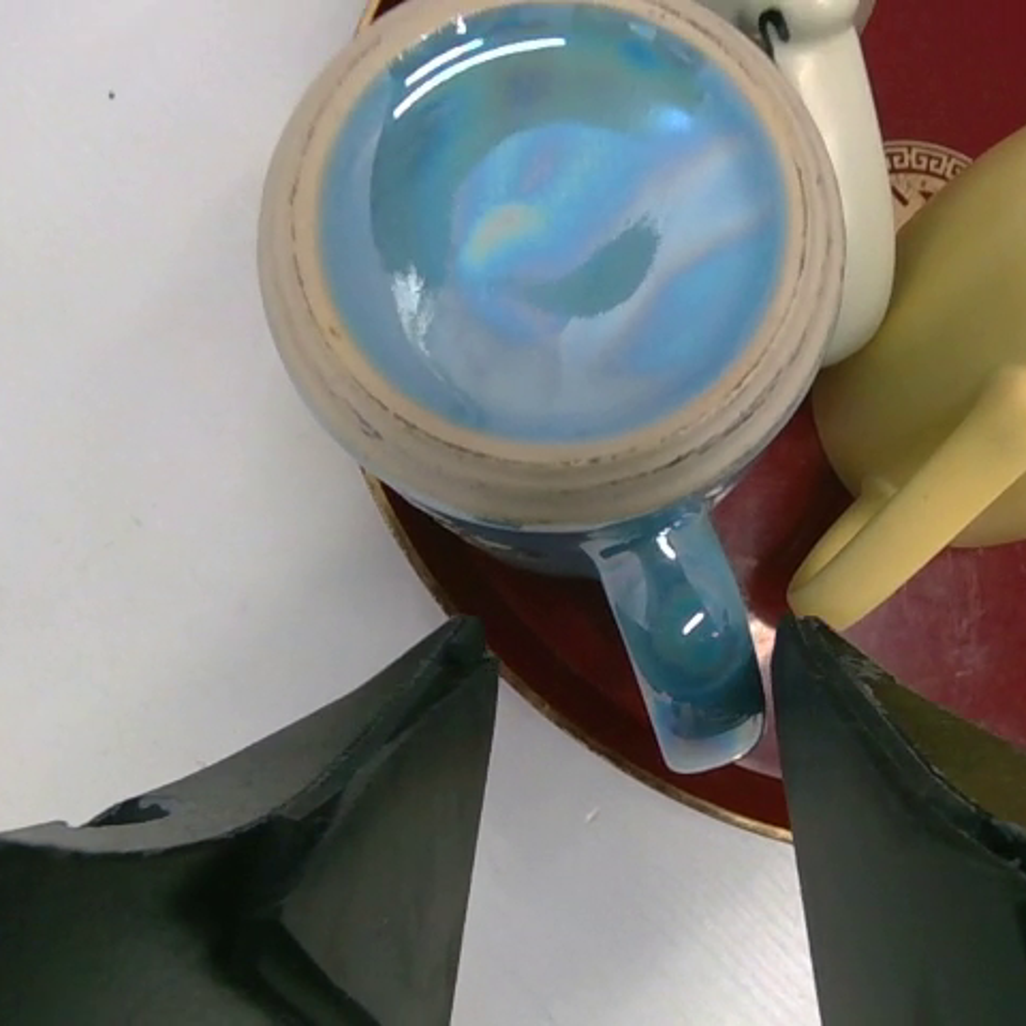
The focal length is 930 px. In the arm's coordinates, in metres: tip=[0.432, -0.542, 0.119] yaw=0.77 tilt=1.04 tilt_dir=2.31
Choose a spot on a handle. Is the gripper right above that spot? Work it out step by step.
Handle: at (667, 576)
Where the gripper would land: (643, 635)
Gap right in the picture ≈ 0.003 m
Gap up in the picture ≈ 0.009 m
Picture right, in the arm's axes = (cos(yaw), sin(yaw)) = (cos(0.77), sin(0.77)) = (0.718, 0.696)
Picture up, in the arm's axes = (-sin(yaw), cos(yaw)) = (-0.696, 0.718)
Move = gap right * picture right + gap up * picture up = 0.003 * (0.718, 0.696) + 0.009 * (-0.696, 0.718) = (-0.004, 0.009) m
Goal = tip + move = (0.432, -0.542) + (-0.004, 0.009) = (0.428, -0.533) m
Distance to move = sqrt((-0.004)^2 + 0.009^2) = 0.010 m
Lined up (within 0.02 m)? 0.010 < 0.02, so yes
